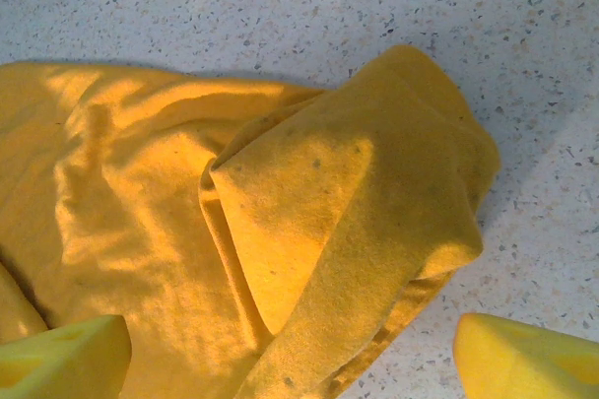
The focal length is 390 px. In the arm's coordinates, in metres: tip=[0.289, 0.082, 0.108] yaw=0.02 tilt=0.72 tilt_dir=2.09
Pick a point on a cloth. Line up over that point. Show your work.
Cloth: pixel (267, 227)
Where the gripper would land: (334, 312)
Offset right in the image ≈ -0.030 m
Offset up in the image ≈ 0.030 m
Image right, in the arm's axes = (cos(yaw), sin(yaw)) = (cos(0.02), sin(0.02)) = (1.000, 0.020)
Image up, in the arm's axes = (-sin(yaw), cos(yaw)) = (-0.020, 1.000)
Move = offset right × image right + offset up × image up = -0.030 × (1.000, 0.020) + 0.030 × (-0.020, 1.000) = (-0.031, 0.029) m
Target = tip + move = (0.289, 0.082) + (-0.031, 0.029) = (0.258, 0.111) m
Distance to move = √((-0.031)² + 0.029²) = 0.042 m
Lined up before the move (within 0.02 m)? 0.042 ≥ 0.02, so no
